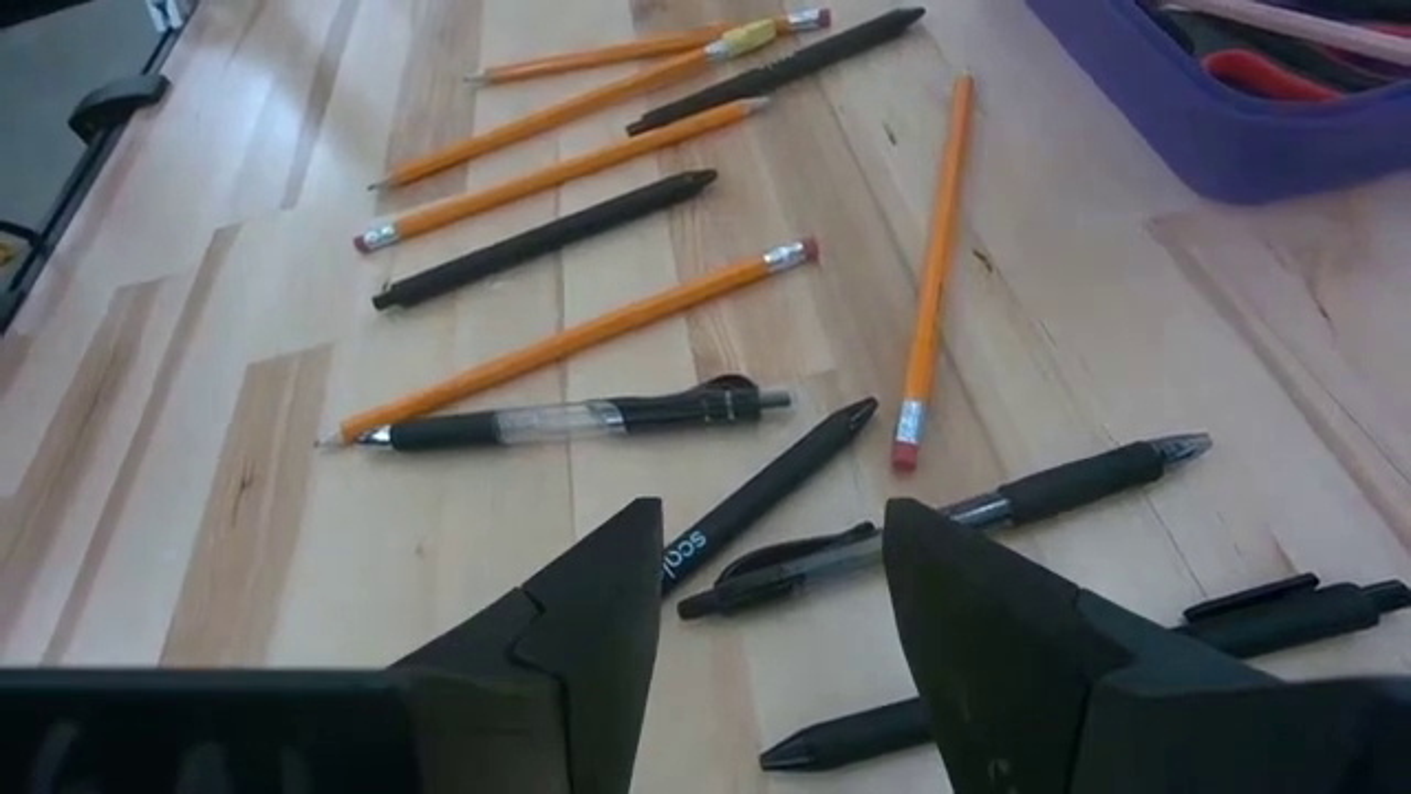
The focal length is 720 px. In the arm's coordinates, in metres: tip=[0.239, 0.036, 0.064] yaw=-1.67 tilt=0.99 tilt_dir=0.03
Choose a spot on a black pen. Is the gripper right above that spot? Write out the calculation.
Black pen: at (834, 431)
Spot straight below the gripper: (815, 666)
Gap right in the picture ~ 0.011 m
Gap up in the picture ~ 0.063 m
Picture right, in the arm's axes = (cos(yaw), sin(yaw)) = (cos(-1.67), sin(-1.67)) = (-0.099, -0.995)
Picture up, in the arm's axes = (-sin(yaw), cos(yaw)) = (0.995, -0.099)
Move = gap right * picture right + gap up * picture up = 0.011 * (-0.099, -0.995) + 0.063 * (0.995, -0.099) = (0.062, -0.017) m
Goal = tip + move = (0.239, 0.036) + (0.062, -0.017) = (0.301, 0.019) m
Length of the move = sqrt(0.062**2 + (-0.017)**2) = 0.064 m
Lined up (within 0.02 m)? 0.064 >= 0.02, so no
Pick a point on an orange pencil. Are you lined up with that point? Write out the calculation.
Orange pencil: at (953, 162)
Spot straight below the gripper: (815, 666)
Gap right in the picture ~ 0.064 m
Gap up in the picture ~ 0.174 m
Picture right, in the arm's axes = (cos(yaw), sin(yaw)) = (cos(-1.67), sin(-1.67)) = (-0.099, -0.995)
Picture up, in the arm's axes = (-sin(yaw), cos(yaw)) = (0.995, -0.099)
Move = gap right * picture right + gap up * picture up = 0.064 * (-0.099, -0.995) + 0.174 * (0.995, -0.099) = (0.167, -0.081) m
Goal = tip + move = (0.239, 0.036) + (0.167, -0.081) = (0.406, -0.045) m
Length of the move = sqrt(0.167**2 + (-0.081)**2) = 0.186 m
Lined up (within 0.02 m)? 0.186 >= 0.02, so no
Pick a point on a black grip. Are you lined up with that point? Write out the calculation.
Black grip: at (1070, 486)
Spot straight below the gripper: (815, 666)
Gap right in the picture ~ 0.068 m
Gap up in the picture ~ 0.039 m
Picture right, in the arm's axes = (cos(yaw), sin(yaw)) = (cos(-1.67), sin(-1.67)) = (-0.099, -0.995)
Picture up, in the arm's axes = (-sin(yaw), cos(yaw)) = (0.995, -0.099)
Move = gap right * picture right + gap up * picture up = 0.068 * (-0.099, -0.995) + 0.039 * (0.995, -0.099) = (0.032, -0.072) m
Goal = tip + move = (0.239, 0.036) + (0.032, -0.072) = (0.271, -0.036) m
Length of the move = sqrt(0.032**2 + (-0.072)**2) = 0.079 m
Lined up (within 0.02 m)? 0.079 >= 0.02, so no
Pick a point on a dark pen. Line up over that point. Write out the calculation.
Dark pen: at (1290, 614)
Spot straight below the gripper: (815, 666)
Gap right in the picture ~ 0.105 m
Gap up in the picture ~ 0.004 m
Picture right, in the arm's axes = (cos(yaw), sin(yaw)) = (cos(-1.67), sin(-1.67)) = (-0.099, -0.995)
Picture up, in the arm's axes = (-sin(yaw), cos(yaw)) = (0.995, -0.099)
Move = gap right * picture right + gap up * picture up = 0.105 * (-0.099, -0.995) + 0.004 * (0.995, -0.099) = (-0.006, -0.105) m
Goal = tip + move = (0.239, 0.036) + (-0.006, -0.105) = (0.233, -0.069) m
Length of the move = sqrt((-0.006)**2 + (-0.105)**2) = 0.105 m
Lined up before moving (within 0.02 m)? 0.105 >= 0.02, so no
